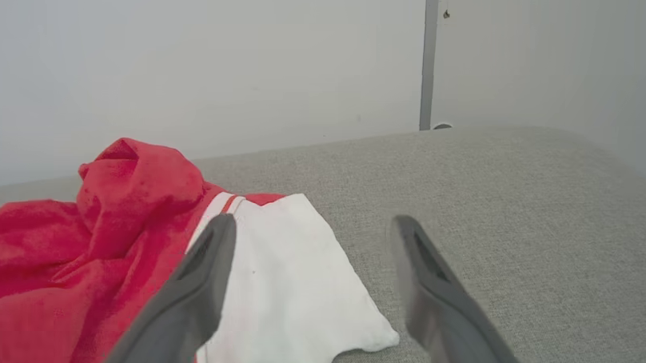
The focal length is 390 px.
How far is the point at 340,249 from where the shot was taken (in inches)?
10.17

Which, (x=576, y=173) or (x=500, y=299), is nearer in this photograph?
(x=500, y=299)

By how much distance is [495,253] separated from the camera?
0.264 m

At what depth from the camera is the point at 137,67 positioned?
1.678 feet

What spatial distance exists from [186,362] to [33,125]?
0.600 meters

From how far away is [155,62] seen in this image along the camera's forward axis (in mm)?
512

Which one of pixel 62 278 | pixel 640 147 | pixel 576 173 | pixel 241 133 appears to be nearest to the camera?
pixel 62 278

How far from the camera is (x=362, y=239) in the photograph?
278 millimetres

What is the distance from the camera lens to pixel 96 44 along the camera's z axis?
48.9 cm

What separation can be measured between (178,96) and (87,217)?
1.126 ft

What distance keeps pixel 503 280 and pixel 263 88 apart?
0.411 metres

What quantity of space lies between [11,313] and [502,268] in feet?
0.850

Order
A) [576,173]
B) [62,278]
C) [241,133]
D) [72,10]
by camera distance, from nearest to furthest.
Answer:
[62,278], [576,173], [72,10], [241,133]

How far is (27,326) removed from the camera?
0.540 feet

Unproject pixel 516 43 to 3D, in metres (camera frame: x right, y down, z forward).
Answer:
(0.298, -0.213, 0.608)

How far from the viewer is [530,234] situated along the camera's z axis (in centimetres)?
27.7

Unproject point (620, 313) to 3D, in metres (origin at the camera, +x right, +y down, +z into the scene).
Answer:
(0.164, 0.073, 0.224)

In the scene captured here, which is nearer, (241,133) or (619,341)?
(619,341)

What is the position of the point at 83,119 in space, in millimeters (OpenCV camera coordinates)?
(-337, -87, 537)

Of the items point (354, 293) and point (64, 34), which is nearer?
point (354, 293)

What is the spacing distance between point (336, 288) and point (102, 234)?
0.449ft

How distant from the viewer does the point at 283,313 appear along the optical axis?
0.227 m

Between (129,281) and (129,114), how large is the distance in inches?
15.66
